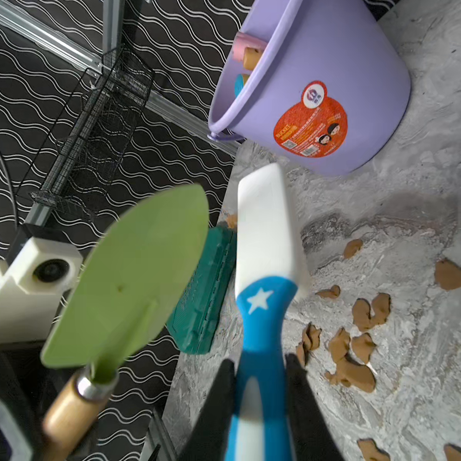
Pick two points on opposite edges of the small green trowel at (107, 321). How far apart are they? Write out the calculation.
Physical span ~ 14.3 cm
Opposite edges: (43, 430), (188, 185)
Apparent span = sqrt((188 - 43)**2 + (430 - 185)**2) = 285 px
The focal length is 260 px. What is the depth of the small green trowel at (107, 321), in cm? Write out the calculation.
Depth = focal length * physical span / apparent span = 260 * 14.3 / 285 = 13.0 cm
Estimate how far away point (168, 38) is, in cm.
59.4
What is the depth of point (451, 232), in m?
0.22
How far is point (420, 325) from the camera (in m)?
0.21
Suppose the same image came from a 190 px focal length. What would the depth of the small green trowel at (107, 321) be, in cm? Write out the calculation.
Depth = focal length * physical span / apparent span = 190 * 14.3 / 285 = 9.5 cm
